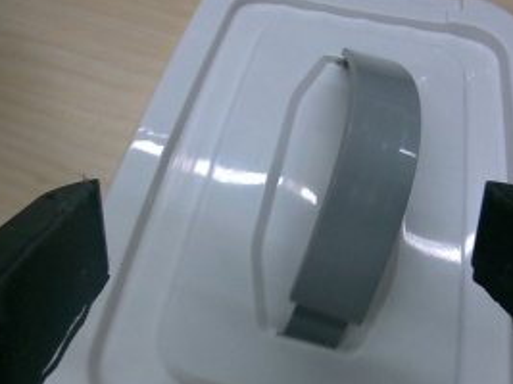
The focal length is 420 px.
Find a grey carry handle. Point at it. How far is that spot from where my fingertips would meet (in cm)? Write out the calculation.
Where the fingertips would meet: at (286, 193), depth ≈ 11.2 cm
Grey carry handle: at (356, 229), depth ≈ 12.5 cm
Forward = object depth - fingertip depth = 12.5 - 11.2 = 1.3 cm
Right of the fingertips ≈ 2.2 cm
Down from the fingertips ≈ 1.2 cm
Total distance = √(forward² + right² + down²) = √(1.3² + 2.2² + 1.2²) = 2.8 cm
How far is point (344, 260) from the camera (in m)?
0.126
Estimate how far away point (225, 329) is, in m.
0.150
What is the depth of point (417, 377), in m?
0.142
